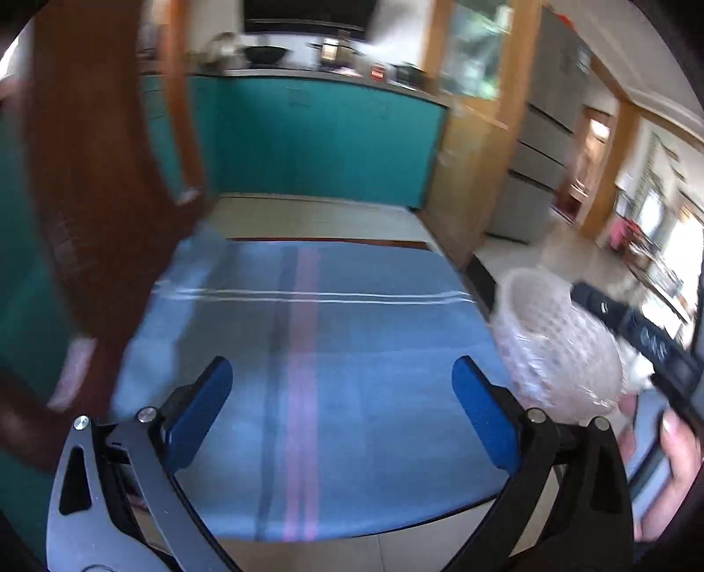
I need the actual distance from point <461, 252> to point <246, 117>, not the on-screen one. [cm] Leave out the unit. 133.6
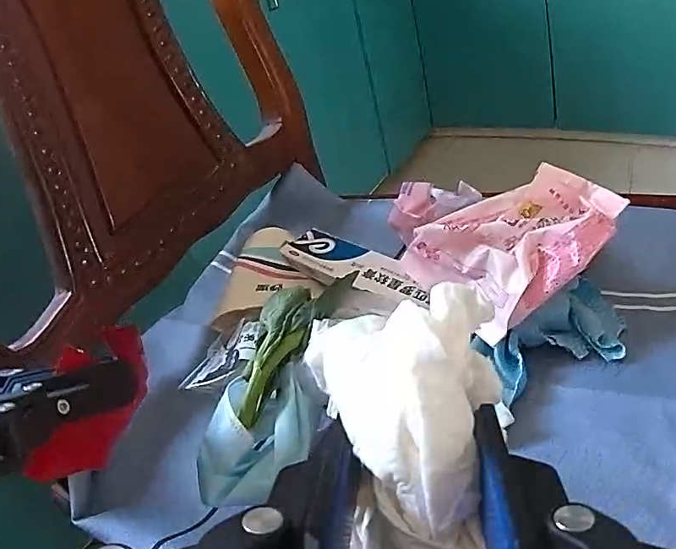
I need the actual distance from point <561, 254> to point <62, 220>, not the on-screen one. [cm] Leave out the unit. 31.4
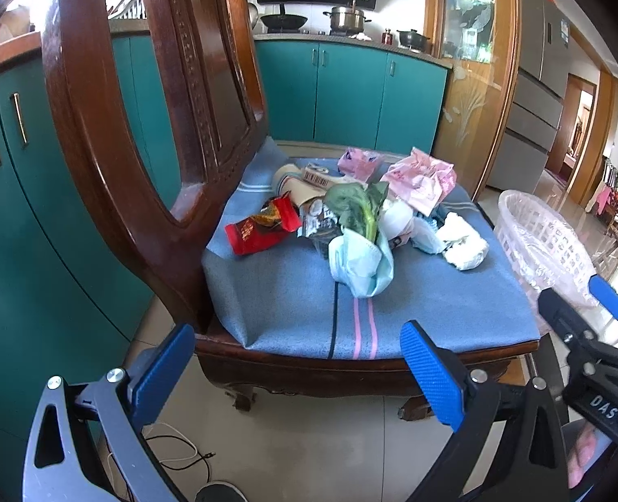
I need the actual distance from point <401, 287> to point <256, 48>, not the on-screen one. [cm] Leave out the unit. 158.4
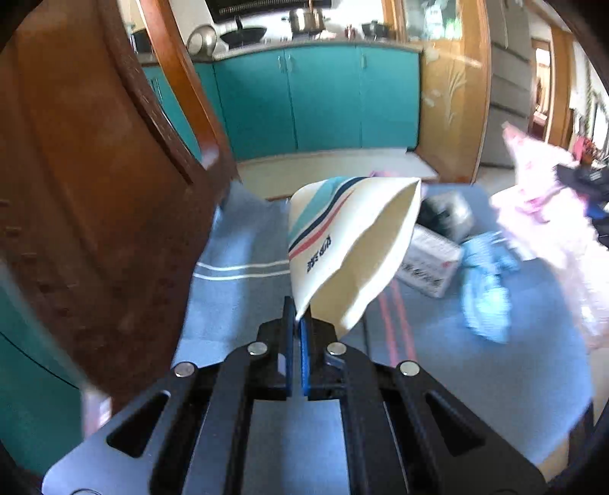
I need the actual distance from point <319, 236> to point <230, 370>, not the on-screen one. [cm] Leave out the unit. 6.5
